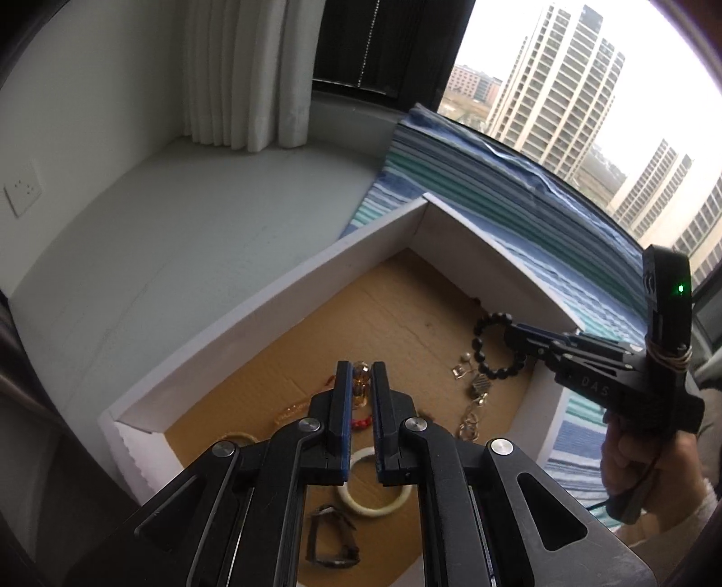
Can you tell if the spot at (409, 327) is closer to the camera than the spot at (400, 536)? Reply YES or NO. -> NO
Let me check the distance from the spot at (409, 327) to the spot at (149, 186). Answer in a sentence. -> A straight line from the spot at (409, 327) to the spot at (149, 186) would be 53.4 centimeters long.
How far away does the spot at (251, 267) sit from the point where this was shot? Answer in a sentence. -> The distance between the lens and the spot at (251, 267) is 33.6 centimeters.
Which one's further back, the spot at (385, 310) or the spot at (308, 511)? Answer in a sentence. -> Between the spot at (385, 310) and the spot at (308, 511), the more distant from the lens is the spot at (385, 310).
